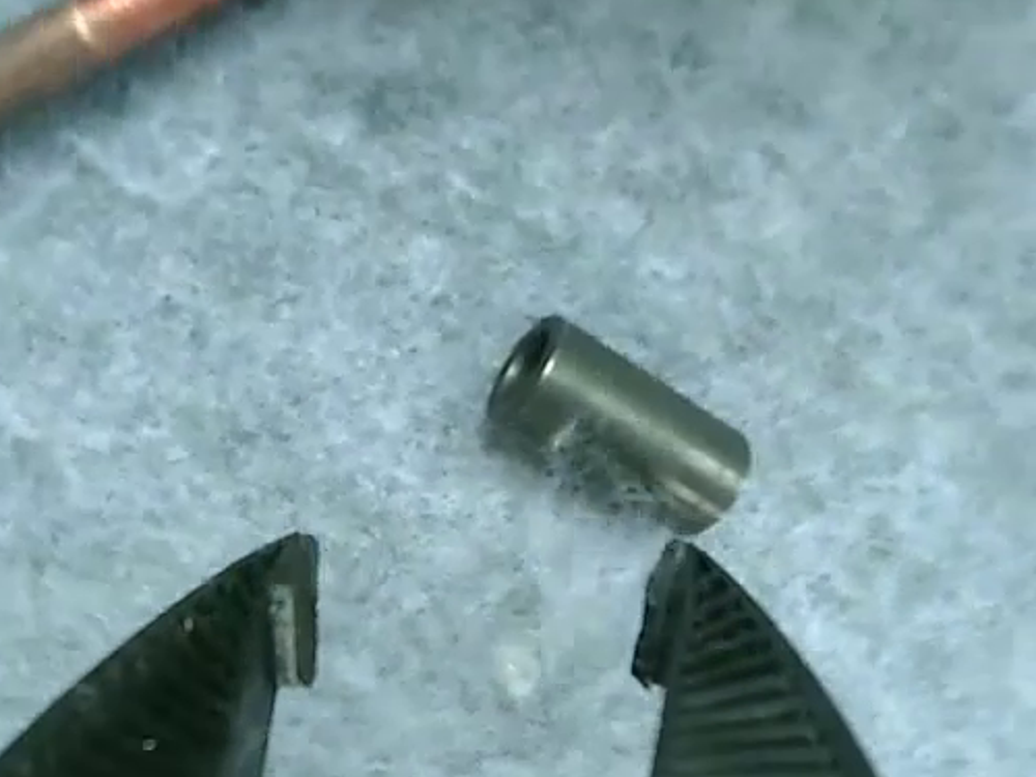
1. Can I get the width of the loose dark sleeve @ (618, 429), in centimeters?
1.8 cm
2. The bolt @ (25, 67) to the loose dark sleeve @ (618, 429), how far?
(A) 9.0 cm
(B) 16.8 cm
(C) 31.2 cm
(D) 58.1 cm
A
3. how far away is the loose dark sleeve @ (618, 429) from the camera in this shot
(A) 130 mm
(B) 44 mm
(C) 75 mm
A
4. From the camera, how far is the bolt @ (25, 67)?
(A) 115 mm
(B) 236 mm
A
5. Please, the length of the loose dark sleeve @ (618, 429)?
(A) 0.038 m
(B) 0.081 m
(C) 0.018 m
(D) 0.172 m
A
